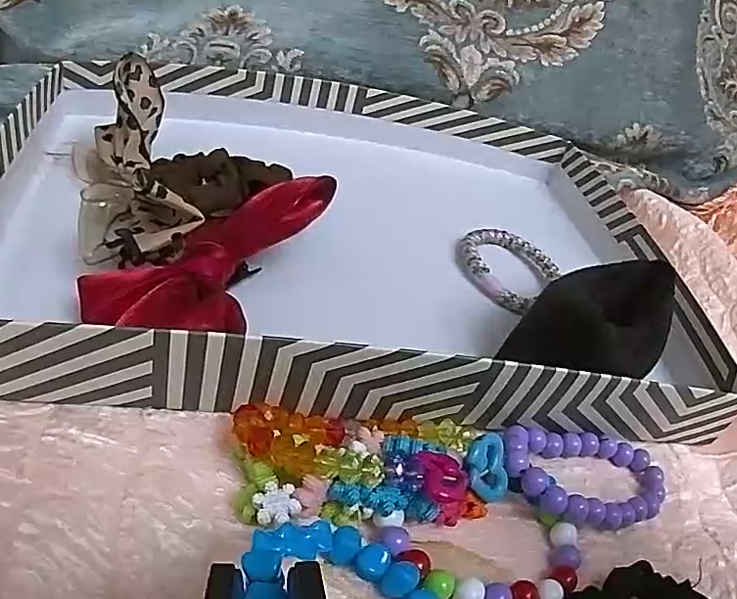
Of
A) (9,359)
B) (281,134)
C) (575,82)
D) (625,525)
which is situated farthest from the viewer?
(575,82)

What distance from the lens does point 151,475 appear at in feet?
0.516

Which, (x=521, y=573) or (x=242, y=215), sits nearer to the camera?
(x=521, y=573)

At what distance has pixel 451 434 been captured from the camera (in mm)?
194

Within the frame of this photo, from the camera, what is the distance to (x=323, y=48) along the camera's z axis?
1.245ft

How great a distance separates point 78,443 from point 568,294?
6.98 inches

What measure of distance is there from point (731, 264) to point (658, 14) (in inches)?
8.33

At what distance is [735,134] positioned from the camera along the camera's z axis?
0.522 meters

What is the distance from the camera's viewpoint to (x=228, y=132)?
337mm

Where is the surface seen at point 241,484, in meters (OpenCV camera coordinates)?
(-0.036, 0.053, 0.165)

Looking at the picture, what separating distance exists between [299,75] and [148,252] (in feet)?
0.761

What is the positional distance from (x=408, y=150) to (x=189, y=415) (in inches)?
10.09

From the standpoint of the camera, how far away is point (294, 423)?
179 mm

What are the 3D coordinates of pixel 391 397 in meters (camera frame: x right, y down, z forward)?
(0.008, 0.031, 0.189)

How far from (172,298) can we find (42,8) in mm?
273

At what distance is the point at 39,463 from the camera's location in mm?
147

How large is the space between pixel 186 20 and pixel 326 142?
130 mm

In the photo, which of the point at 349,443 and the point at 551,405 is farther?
the point at 551,405

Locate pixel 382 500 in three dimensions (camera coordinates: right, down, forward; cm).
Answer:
(0.5, 5.7, 16.4)

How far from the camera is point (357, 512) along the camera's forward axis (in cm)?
16.5

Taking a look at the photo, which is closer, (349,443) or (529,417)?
(349,443)

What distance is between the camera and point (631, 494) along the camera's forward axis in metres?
0.212

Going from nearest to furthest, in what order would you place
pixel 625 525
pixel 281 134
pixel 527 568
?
pixel 527 568
pixel 625 525
pixel 281 134
